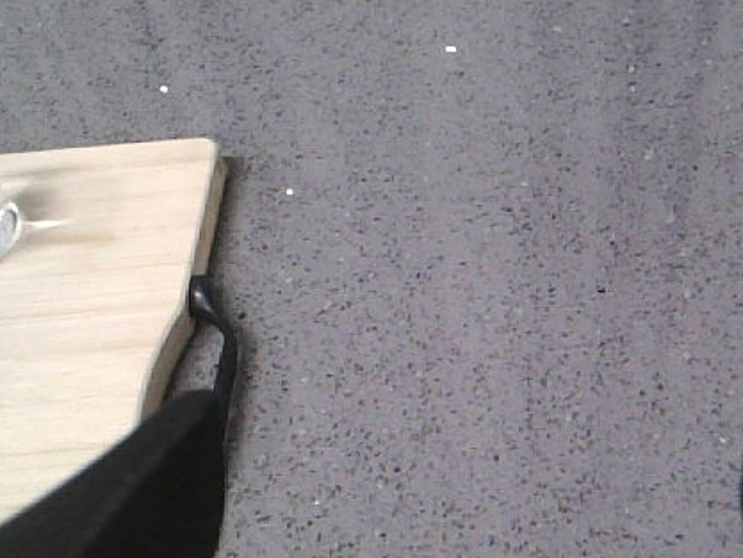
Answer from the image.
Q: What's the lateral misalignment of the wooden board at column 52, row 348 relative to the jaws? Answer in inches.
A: Left: 6.5 inches
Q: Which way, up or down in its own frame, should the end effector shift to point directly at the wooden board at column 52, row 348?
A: Down
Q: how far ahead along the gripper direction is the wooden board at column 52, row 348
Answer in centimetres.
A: 19.8 centimetres
